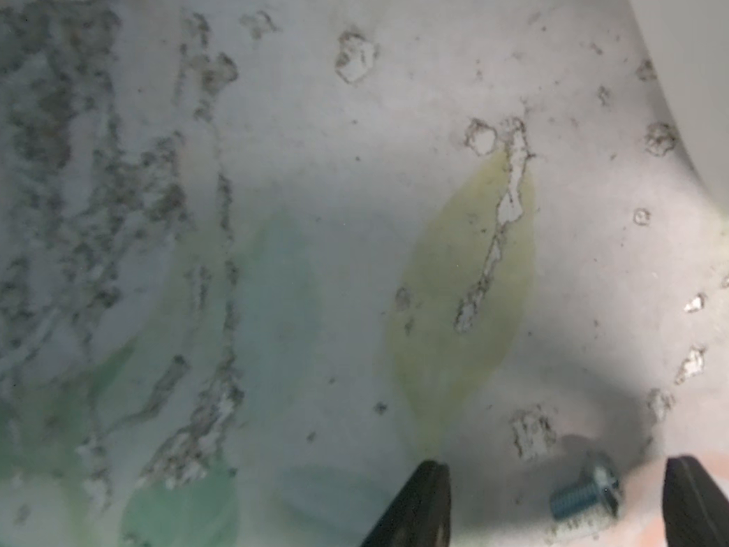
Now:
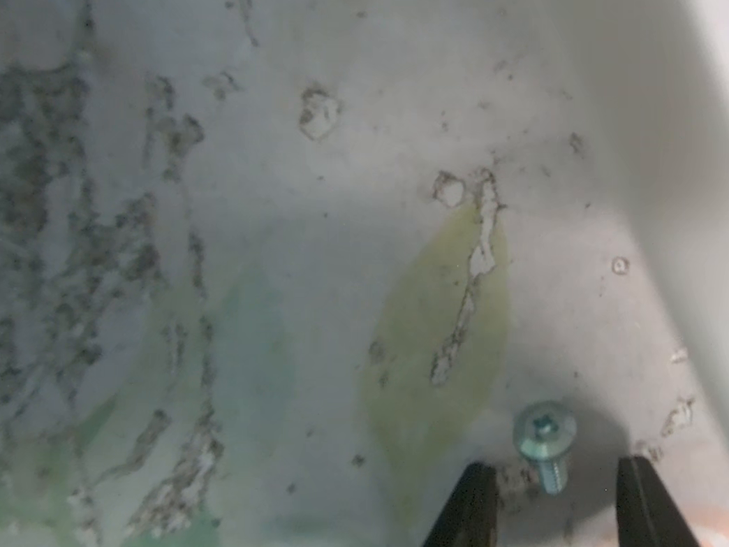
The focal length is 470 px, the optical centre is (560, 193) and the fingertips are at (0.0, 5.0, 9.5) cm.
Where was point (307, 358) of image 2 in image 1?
[333, 304]
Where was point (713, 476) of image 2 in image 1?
[722, 423]
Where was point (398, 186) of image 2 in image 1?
[431, 132]
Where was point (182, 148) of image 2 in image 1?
[215, 86]
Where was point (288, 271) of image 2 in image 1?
[317, 215]
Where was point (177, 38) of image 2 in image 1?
out of view
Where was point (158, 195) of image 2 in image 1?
[188, 133]
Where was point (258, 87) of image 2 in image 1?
[295, 28]
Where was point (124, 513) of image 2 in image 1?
[137, 463]
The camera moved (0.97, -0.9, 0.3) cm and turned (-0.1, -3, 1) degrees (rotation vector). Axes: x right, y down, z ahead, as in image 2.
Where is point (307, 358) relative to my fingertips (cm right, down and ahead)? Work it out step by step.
Same point in image 1: (333, 304)
Lens distortion: small
Corrected for the turn = (333, 304) rotated by (0.1, 3, -1) degrees = (365, 304)
Shift in x = 365 - 307 = 58 px
Pixels from centre = 365 - 560 = -195 px
Depth = (focal length × move right - pixels from centre × move ahead) / shift = (470 × 0.97 - (-195) × 0.3) / 58 = (455.9 - (-58.5)) / 58 = 514.4 / 58 = 8.9 cm
Right of the camera ≈ -4.8 cm
Down from the camera ≈ 2.9 cm
From the fingertips = (right, down, depth) - fingertips = (-4.8, 2.9, 8.9) - (0.0, 5.0, 9.5) = (-4.8, -2.1, -0.6) cm
Would the fingertips close on that exact spot? no
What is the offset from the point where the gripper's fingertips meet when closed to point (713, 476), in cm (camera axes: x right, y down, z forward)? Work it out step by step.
Same point in image 1: (722, 423)
Lens distortion: small
Corrected for the turn = (722, 423) rotated by (0.1, 3, -1) degrees = (754, 423)
Shift in y = 423 - 476 = -53 px
Pixels from centre = 423 - 193 = 230 px
Depth = (focal length × move down - pixels from centre × move ahead) / shift = (470 × (-0.9) - 230 × 0.3) / (-53) = (-423 - 69) / (-53) = -492 / (-53) = 9.3 cm
Right of the camera ≈ 3.0 cm
Down from the camera ≈ 5.2 cm
From the fingertips = (right, down, depth) - fingertips = (3.0, 5.2, 9.3) - (0.0, 5.0, 9.5) = (3.0, 0.2, -0.2) cm
Would the fingertips close on that exact spot? maybe
